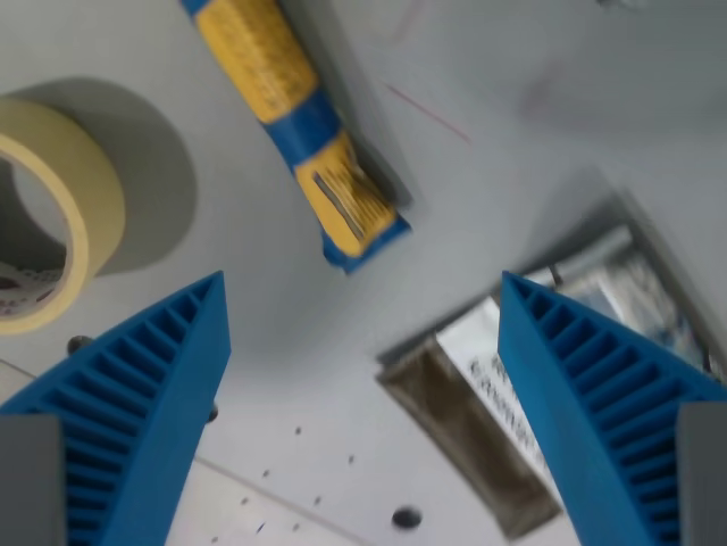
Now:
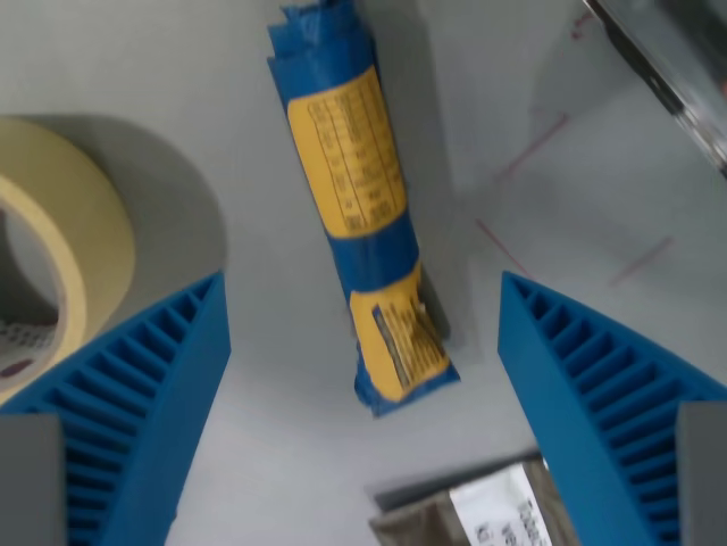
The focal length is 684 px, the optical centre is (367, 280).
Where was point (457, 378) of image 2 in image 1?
[408, 227]
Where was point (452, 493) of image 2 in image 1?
[438, 336]
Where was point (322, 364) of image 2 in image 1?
[298, 248]
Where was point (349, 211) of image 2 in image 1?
[267, 94]
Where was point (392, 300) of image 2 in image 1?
[326, 165]
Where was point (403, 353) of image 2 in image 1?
[350, 209]
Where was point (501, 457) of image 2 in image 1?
[473, 296]
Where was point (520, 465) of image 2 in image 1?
[491, 299]
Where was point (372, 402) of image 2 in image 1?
[340, 262]
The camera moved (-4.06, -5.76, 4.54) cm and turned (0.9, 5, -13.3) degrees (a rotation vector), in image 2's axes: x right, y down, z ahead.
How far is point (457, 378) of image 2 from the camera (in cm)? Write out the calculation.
In image 1: (408, 227)
Lens distortion: small
Without the rotation = (408, 227) rotated by (-0.9, -5, 13.3) degrees = (359, 242)
Disparity in y = 242 - 378 = -136 px
Pixels from centre = 242 - 280 = -38 px
Depth = (focal length · move down - pixels from centre · move ahead) / disparity = (684 · (-5.76) - (-38) · 4.54) / (-136) = (-3939.84 - (-172.52)) / (-136) = -3767.32 / (-136) = 27.7 cm
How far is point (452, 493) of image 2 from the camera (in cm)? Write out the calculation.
In image 1: (438, 336)
Lens distortion: small
Without the rotation = (438, 336) rotated by (-0.9, -5, 13.3) degrees = (363, 354)
Disparity in y = 354 - 493 = -139 px
Pixels from centre = 354 - 280 = 74 px
Depth = (focal length · move down - pixels from centre · move ahead) / disparity = (684 · (-5.76) - 74 · 4.54) / (-139) = (-3939.84 - 335.96) / (-139) = -4275.8 / (-139) = 30.8 cm
